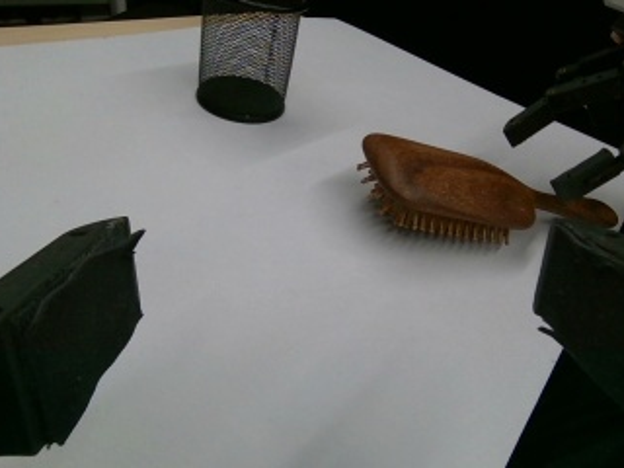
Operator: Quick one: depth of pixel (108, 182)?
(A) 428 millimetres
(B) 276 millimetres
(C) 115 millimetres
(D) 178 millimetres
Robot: B
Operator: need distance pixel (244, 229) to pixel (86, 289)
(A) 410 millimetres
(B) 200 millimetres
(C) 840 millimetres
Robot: B
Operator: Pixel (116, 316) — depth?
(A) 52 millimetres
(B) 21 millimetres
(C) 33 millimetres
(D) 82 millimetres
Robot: D
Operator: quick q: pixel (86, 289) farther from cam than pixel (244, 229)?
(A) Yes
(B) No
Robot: B
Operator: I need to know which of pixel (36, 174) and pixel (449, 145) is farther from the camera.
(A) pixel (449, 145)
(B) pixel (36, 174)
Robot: A
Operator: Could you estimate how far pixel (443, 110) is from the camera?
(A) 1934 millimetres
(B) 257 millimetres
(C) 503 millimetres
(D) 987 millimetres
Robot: C
